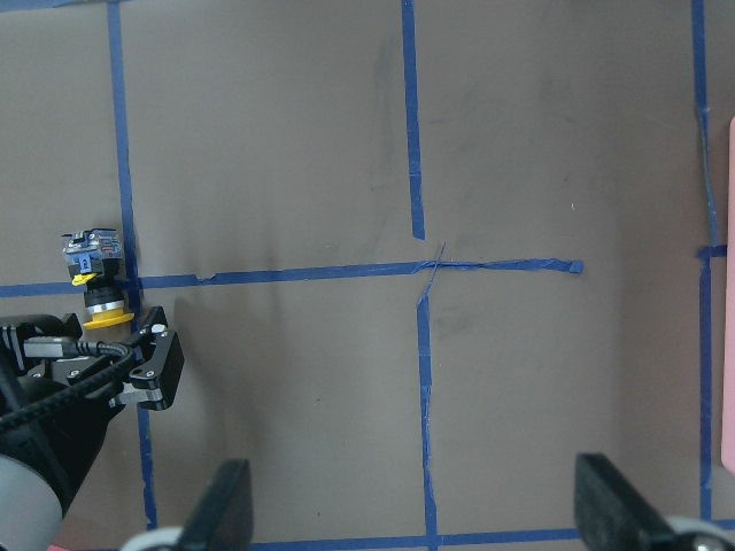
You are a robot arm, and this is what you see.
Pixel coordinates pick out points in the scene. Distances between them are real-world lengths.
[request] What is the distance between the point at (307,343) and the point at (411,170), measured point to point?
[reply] It's about 169 mm.
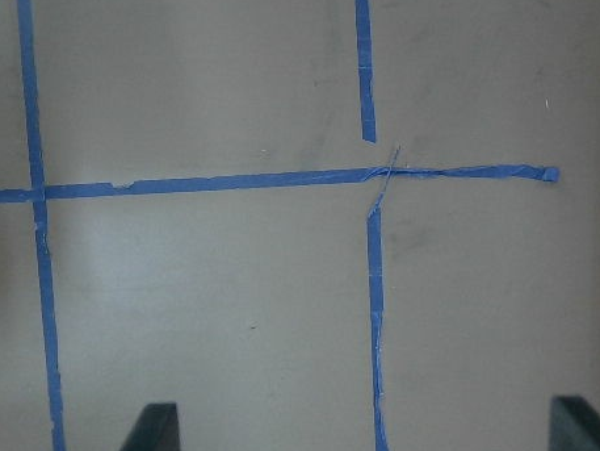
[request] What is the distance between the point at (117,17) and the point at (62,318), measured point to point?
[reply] It's about 223 mm.
